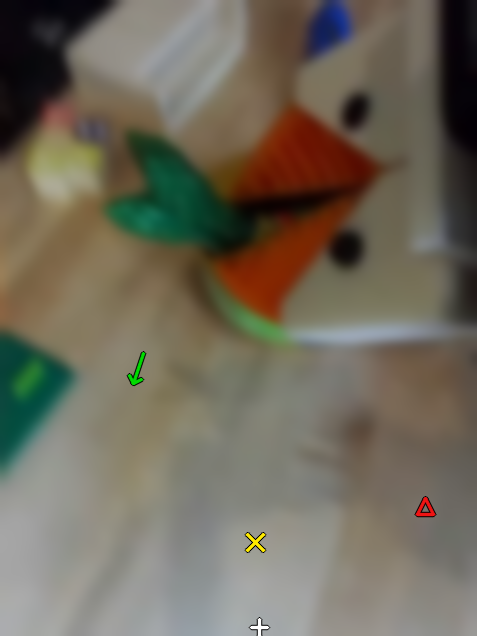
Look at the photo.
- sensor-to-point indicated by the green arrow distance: 40.4 cm
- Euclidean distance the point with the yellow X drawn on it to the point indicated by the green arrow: 16.1 cm
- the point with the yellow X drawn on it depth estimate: 33.7 cm
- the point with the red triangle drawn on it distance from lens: 34.1 cm
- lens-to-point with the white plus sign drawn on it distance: 31.0 cm
